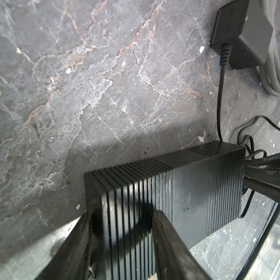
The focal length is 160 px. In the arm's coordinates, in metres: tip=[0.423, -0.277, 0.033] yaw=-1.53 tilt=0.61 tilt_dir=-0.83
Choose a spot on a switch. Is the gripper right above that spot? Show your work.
Switch: at (185, 191)
Spot straight below the gripper: (121, 223)
Error right in the image ~ 0.046 m
Error up in the image ~ 0.011 m
Image right, in the arm's axes = (cos(yaw), sin(yaw)) = (cos(-1.53), sin(-1.53)) = (0.041, -0.999)
Image up, in the arm's axes = (-sin(yaw), cos(yaw)) = (0.999, 0.041)
Move = error right * image right + error up * image up = 0.046 * (0.041, -0.999) + 0.011 * (0.999, 0.041) = (0.013, -0.046) m
Target = tip + move = (0.423, -0.277) + (0.013, -0.046) = (0.436, -0.323) m
Length of the move = sqrt(0.013**2 + (-0.046)**2) = 0.048 m
Lined up (within 0.02 m)? 0.048 >= 0.02, so no
